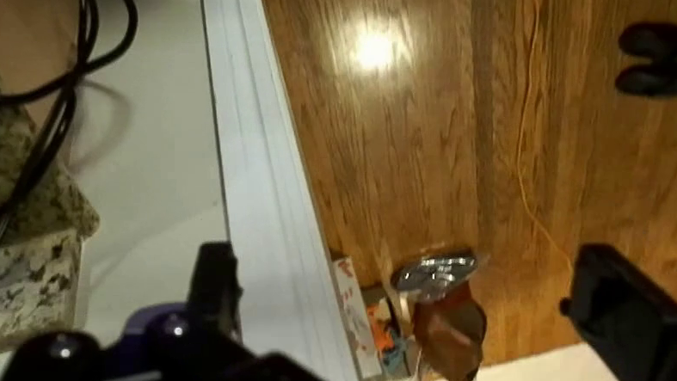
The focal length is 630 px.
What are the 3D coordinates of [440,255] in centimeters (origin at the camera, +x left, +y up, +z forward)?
(-35.0, -22.9, 222.4)

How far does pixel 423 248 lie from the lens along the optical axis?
7.185 feet

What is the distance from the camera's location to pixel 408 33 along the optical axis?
5.279 ft

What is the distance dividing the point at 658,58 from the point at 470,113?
20.64 inches

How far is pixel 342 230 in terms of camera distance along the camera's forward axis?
204.6cm

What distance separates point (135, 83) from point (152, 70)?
0.028m

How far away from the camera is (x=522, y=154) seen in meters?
1.985

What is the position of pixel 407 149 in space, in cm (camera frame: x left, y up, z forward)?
(-19.7, 11.9, 186.5)

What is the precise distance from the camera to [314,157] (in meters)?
1.816

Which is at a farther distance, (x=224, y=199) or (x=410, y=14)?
(x=410, y=14)

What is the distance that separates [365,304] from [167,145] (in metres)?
1.711

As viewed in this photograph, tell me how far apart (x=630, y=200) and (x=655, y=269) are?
50.6 cm

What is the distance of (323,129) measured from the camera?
1752 millimetres

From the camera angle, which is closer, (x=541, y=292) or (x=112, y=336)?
(x=112, y=336)

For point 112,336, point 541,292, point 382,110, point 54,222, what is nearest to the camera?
point 112,336

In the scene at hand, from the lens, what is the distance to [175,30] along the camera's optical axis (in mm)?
790

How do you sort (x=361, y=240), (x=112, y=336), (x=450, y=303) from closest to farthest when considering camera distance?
(x=112, y=336), (x=361, y=240), (x=450, y=303)

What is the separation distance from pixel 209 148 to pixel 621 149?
1.772 meters

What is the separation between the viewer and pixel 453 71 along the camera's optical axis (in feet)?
5.640

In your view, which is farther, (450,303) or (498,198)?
(450,303)

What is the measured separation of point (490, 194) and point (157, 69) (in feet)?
4.982

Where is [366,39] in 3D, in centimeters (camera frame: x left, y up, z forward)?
(-6.6, 37.5, 159.4)

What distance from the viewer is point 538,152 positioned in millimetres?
1995
